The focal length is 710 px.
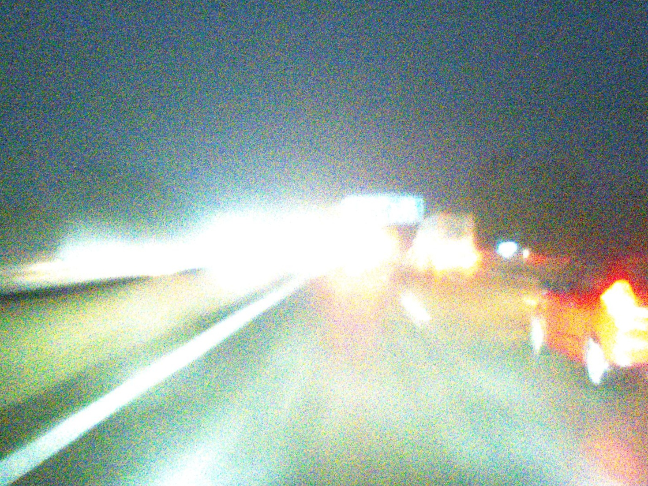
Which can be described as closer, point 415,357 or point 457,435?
point 457,435

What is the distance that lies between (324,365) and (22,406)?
3528mm

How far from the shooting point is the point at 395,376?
839 cm

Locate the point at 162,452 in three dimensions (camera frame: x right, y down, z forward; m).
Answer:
(-1.20, 1.49, 5.40)

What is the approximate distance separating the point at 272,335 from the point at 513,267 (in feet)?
168

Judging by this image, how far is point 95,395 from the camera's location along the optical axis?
749cm

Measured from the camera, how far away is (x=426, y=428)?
19.8 ft

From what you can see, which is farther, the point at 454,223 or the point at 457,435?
the point at 454,223

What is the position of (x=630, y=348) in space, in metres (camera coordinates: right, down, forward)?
(2.93, 0.96, 6.63)

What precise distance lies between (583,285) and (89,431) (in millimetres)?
5584

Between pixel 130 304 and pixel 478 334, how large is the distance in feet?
19.5

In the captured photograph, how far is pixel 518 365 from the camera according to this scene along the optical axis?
9.22 metres

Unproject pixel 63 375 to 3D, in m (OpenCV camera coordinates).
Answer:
(-2.87, 1.40, 8.07)

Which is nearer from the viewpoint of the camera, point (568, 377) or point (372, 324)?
point (568, 377)

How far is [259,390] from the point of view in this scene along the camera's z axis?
7.62m

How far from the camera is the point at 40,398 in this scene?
7.38 m

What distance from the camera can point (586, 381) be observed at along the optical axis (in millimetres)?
8200

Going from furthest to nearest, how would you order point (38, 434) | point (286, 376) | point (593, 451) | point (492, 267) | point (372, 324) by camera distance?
point (492, 267)
point (372, 324)
point (286, 376)
point (38, 434)
point (593, 451)

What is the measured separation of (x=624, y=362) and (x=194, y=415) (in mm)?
4250

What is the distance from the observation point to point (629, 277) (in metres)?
7.27

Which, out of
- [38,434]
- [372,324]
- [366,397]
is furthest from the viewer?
[372,324]

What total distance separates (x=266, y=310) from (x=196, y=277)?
7.32 ft

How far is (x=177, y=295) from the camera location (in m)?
14.0
